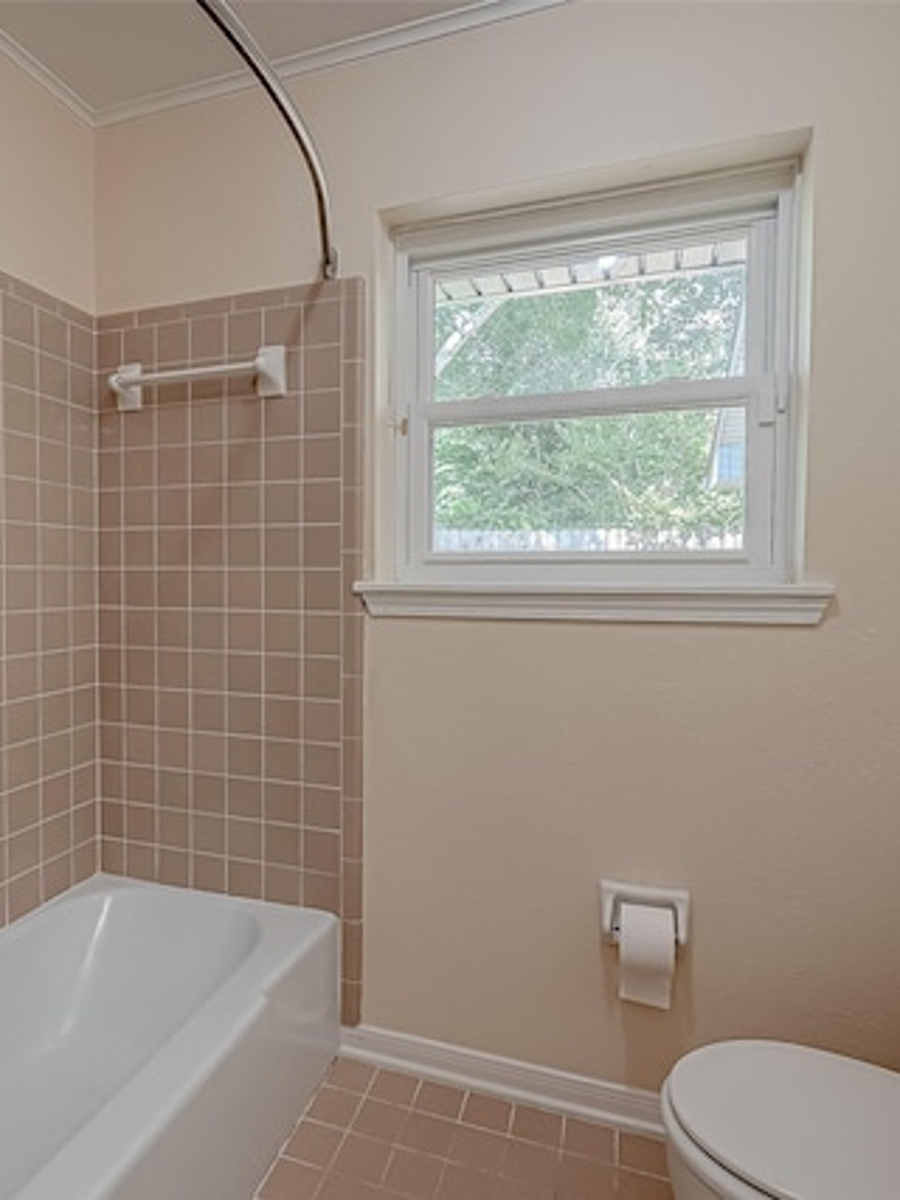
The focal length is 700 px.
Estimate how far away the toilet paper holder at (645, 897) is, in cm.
148.3
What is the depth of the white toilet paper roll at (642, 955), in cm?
140.7
